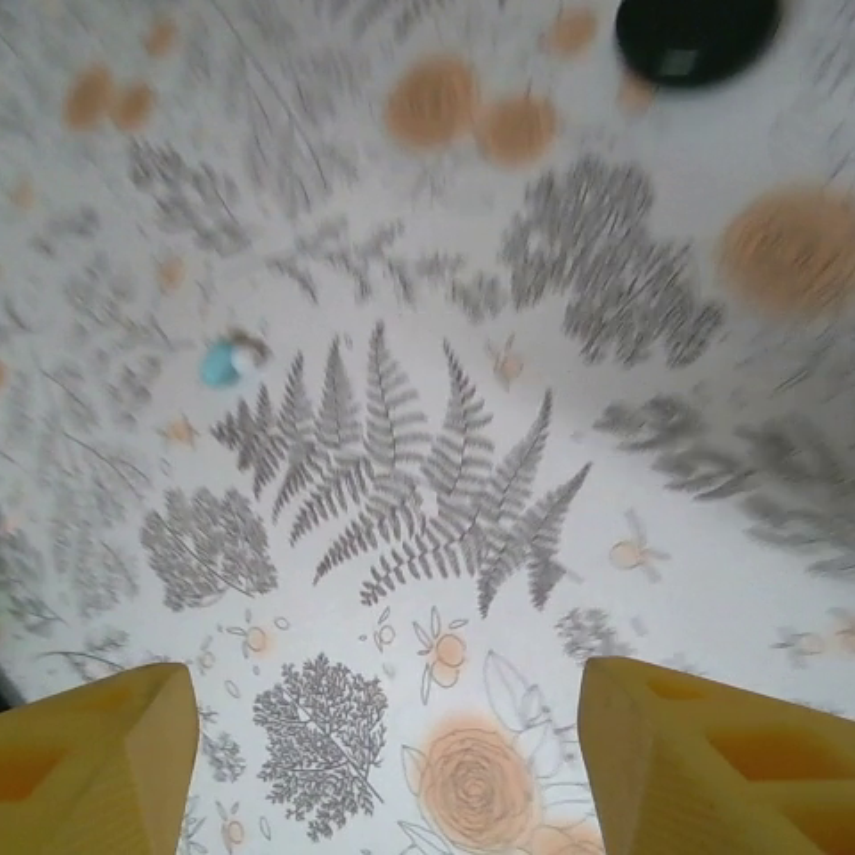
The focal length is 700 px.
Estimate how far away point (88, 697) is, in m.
0.080
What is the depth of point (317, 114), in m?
0.303
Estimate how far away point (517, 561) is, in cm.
23.1
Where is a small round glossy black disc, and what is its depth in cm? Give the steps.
Pixel: (677, 43)
Endpoints: (618, 43), (768, 43)
Size in the image = 768 - 618 = 150 px
Actual size: about 4.4 cm
Depth = focal length * actual size / size in the image = 700 * 4.4 / 150 = 20.5 cm
